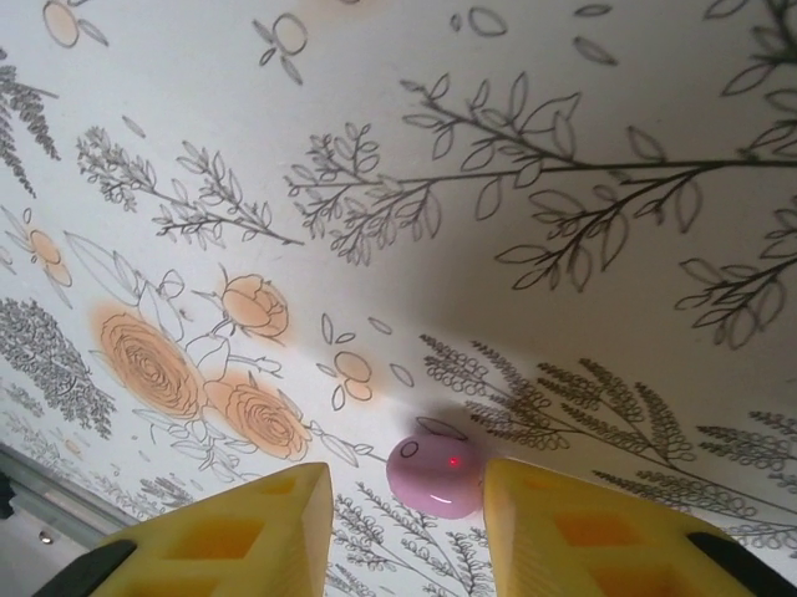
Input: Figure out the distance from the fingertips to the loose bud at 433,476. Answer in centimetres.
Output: 0.6 centimetres.
